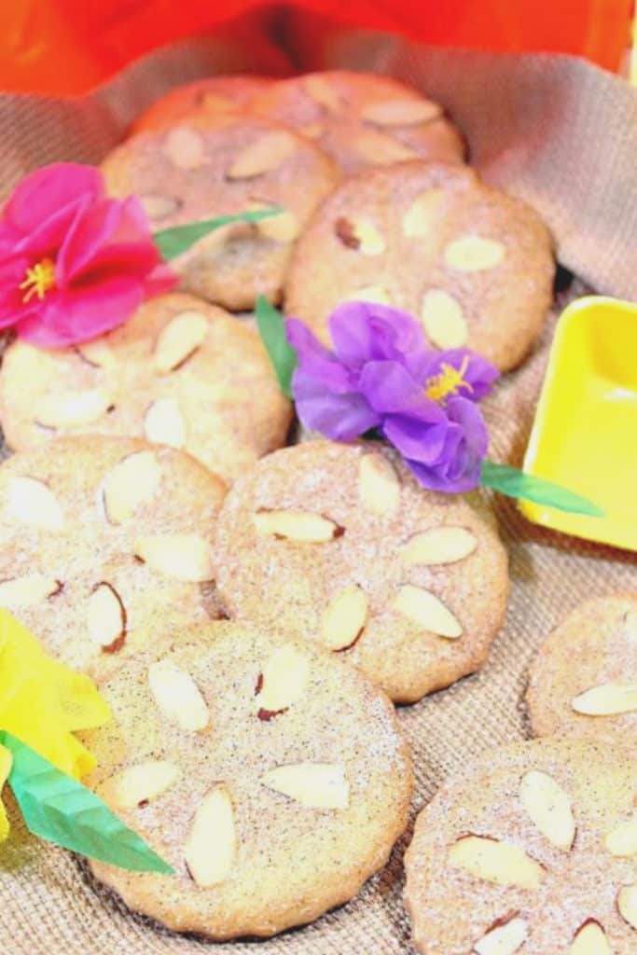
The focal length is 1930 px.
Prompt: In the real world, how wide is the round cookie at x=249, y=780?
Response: 0.072 m.

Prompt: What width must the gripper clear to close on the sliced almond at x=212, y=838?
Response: 0.011 m.

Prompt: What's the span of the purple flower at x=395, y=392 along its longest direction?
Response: 0.060 m.

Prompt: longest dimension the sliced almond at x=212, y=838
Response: 0.023 m.

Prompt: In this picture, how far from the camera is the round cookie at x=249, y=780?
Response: 0.431 m.

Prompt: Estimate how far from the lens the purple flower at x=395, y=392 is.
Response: 0.480 m.

